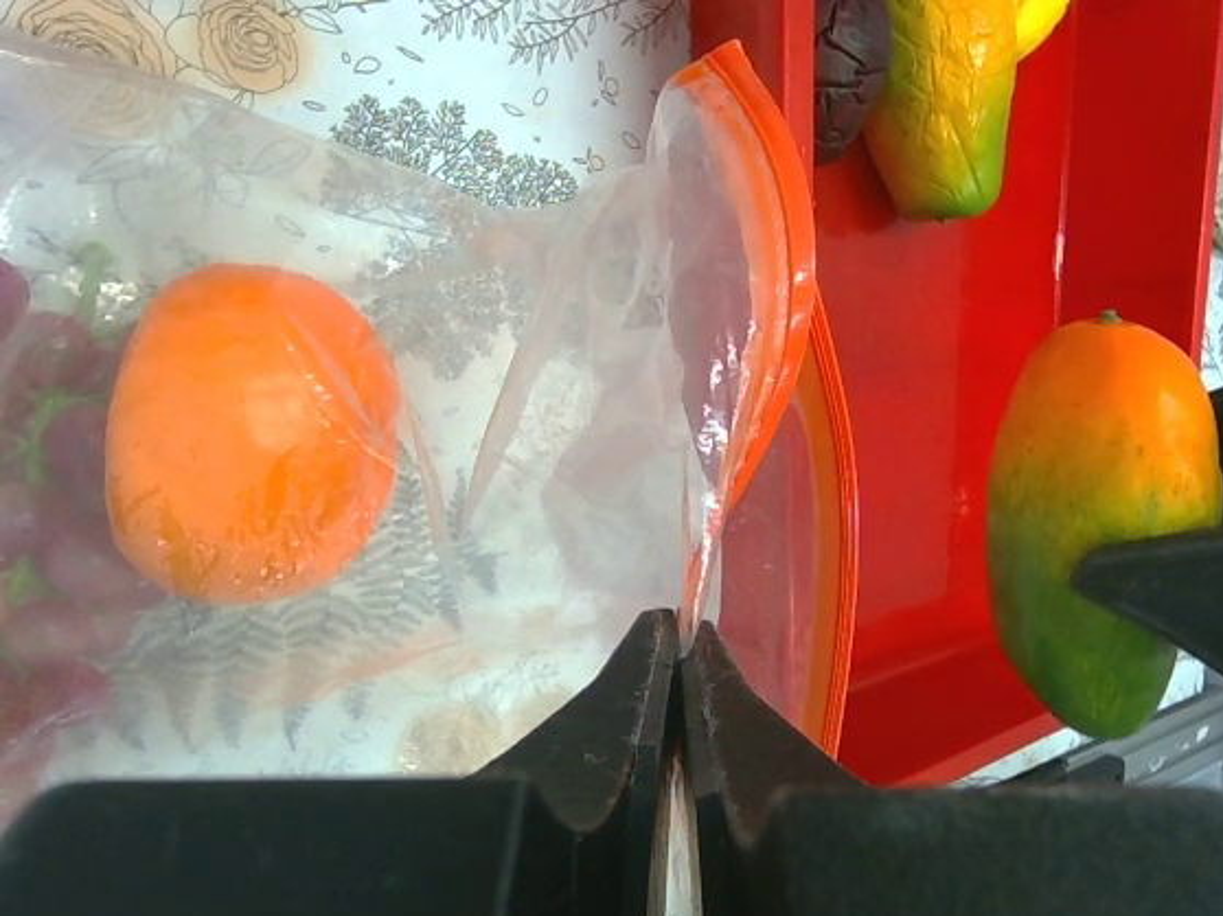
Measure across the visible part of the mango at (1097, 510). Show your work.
True size ≈ 10.6 cm
Endpoints: (1037, 694), (1156, 334)
Apparent size = sqrt((1156 - 1037)^2 + (694 - 334)^2) = 379 px
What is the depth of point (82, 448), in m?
0.239
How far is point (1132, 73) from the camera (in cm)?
43.9
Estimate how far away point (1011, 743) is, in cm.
40.3
